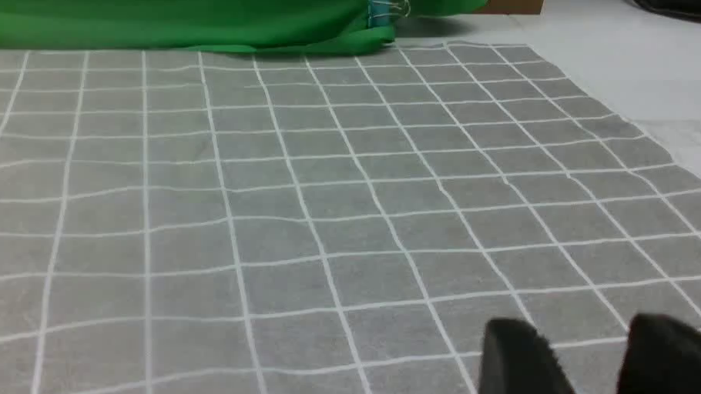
* **pixel [480, 317] observed depth:** 14.3 inches
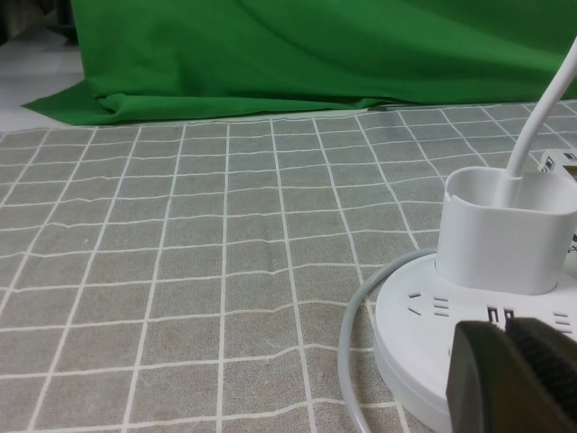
* **pixel [410, 218] observed depth:** 17.0 inches
